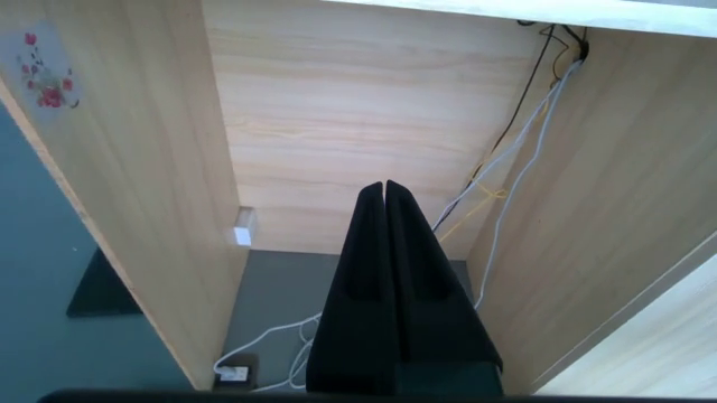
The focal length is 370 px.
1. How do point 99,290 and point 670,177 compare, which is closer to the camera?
Point 670,177
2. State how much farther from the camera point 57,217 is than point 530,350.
12.3 inches
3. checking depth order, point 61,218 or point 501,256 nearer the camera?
Point 501,256
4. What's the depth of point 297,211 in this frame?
42.1 inches
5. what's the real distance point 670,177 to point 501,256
19.2 inches
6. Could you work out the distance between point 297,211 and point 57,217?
29.2 inches
